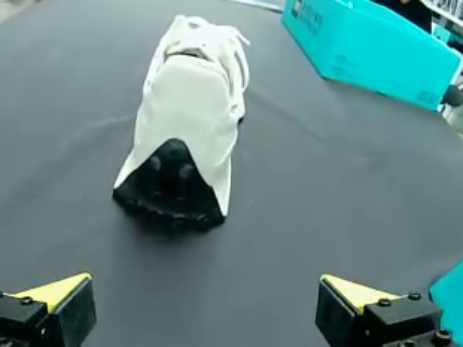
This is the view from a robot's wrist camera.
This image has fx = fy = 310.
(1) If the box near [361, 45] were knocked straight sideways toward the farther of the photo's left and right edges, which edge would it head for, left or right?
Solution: Left
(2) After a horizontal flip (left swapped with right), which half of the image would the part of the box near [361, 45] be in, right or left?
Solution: Left
